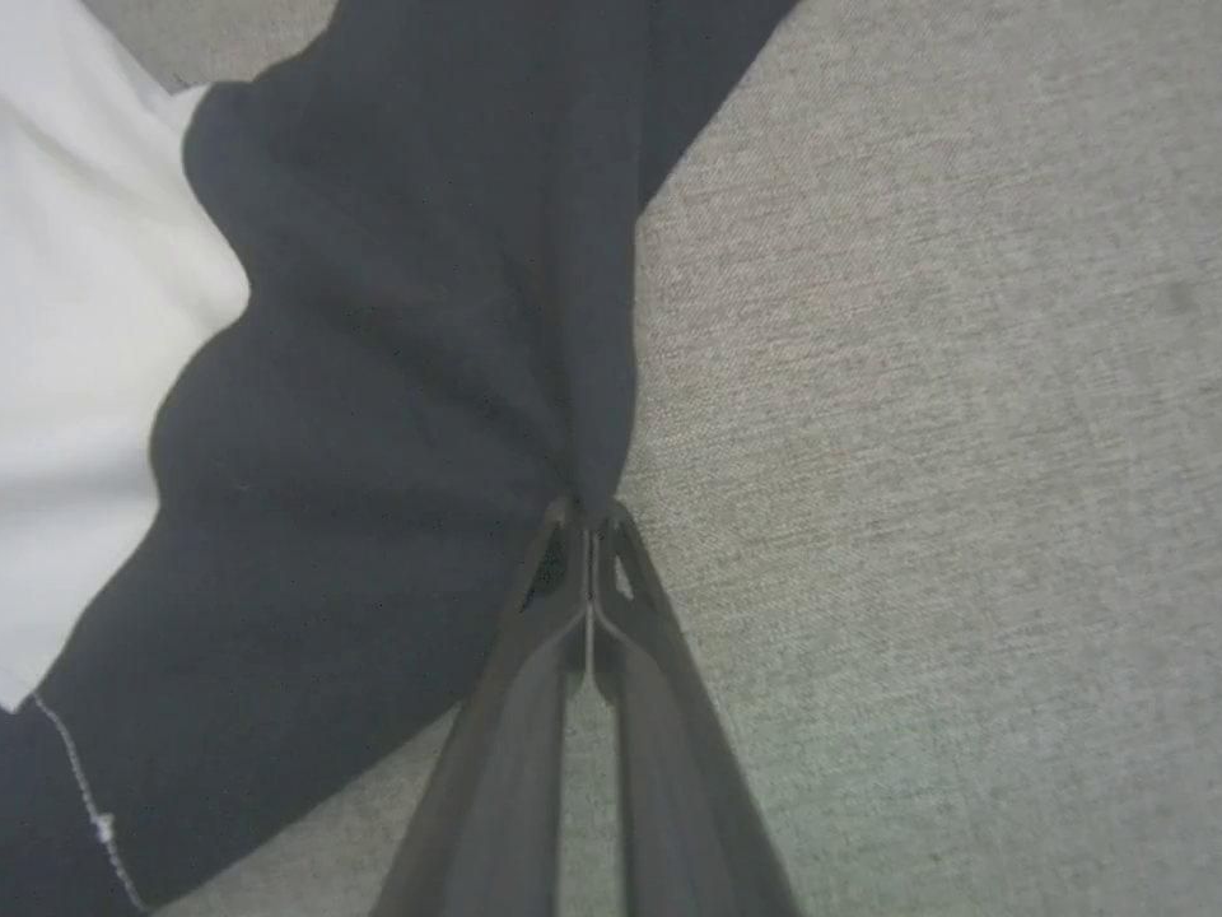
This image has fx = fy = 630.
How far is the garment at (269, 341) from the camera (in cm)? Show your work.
Actual span ~ 16.4 cm
Edges: (269, 70), (269, 836)
Apparent span = 836 - 70 = 766 px
Distance from the camera = focal length * actual span / apparent span = 630 * 16.4 / 766 = 13.5 cm
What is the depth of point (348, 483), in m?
0.122
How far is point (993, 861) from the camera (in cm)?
11.0
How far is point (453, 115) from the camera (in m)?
0.138
